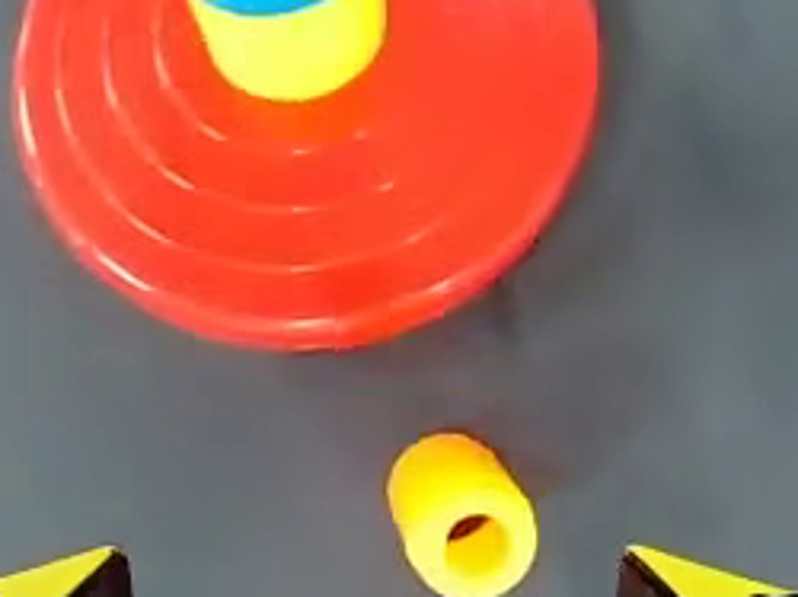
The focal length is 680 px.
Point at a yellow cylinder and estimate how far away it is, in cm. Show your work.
Pixel: (461, 512)
Opposite edges: (408, 557), (512, 479)
Size in pixels = sqrt((512 - 408)**2 + (557 - 479)**2) = 130 px
True size ~ 2.7 cm
Depth = focal length * true size / size in pixels = 680 * 2.7 / 130 = 14.1 cm
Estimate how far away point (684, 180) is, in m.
0.193
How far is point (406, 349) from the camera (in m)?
0.189
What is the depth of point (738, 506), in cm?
19.2
